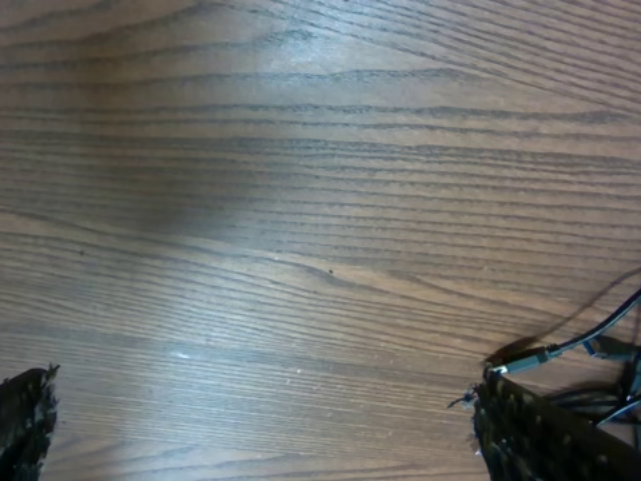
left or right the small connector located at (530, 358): right
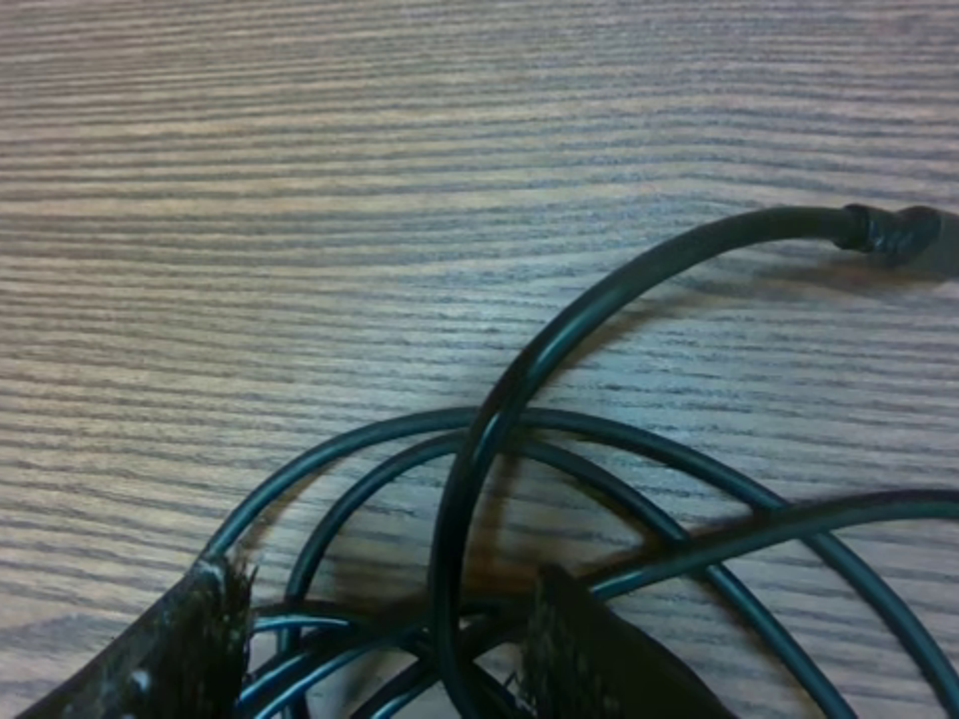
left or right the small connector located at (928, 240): right
